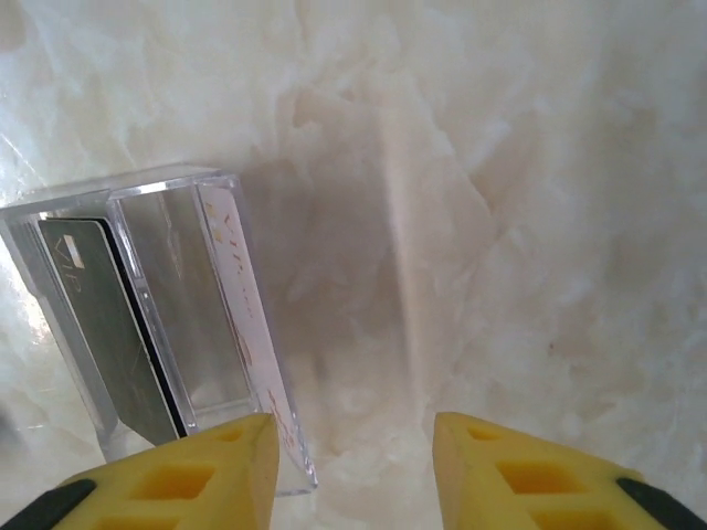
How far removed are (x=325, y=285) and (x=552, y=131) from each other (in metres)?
0.116

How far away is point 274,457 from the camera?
0.090 meters

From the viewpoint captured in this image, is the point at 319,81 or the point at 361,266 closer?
the point at 319,81

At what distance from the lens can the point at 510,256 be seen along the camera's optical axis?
19.6cm

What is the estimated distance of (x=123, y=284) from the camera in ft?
0.402

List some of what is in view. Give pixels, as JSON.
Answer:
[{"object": "clear plastic tray", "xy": [165, 199]}]

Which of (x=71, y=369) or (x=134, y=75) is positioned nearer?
(x=134, y=75)

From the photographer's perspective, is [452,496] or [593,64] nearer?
[452,496]

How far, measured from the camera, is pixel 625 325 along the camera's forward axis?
0.219 m

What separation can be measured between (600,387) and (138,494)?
234 mm

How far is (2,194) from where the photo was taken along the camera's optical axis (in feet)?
0.505

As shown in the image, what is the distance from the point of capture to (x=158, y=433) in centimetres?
15.0

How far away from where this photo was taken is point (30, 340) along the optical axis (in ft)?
0.561

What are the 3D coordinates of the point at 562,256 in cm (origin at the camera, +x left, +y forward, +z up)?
(-9.7, 20.1, 0.6)

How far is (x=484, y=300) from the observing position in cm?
20.1

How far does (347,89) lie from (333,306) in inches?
3.45

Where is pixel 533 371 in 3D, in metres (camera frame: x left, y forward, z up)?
(-0.090, 0.218, -0.051)

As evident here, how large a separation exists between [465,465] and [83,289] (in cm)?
13.3
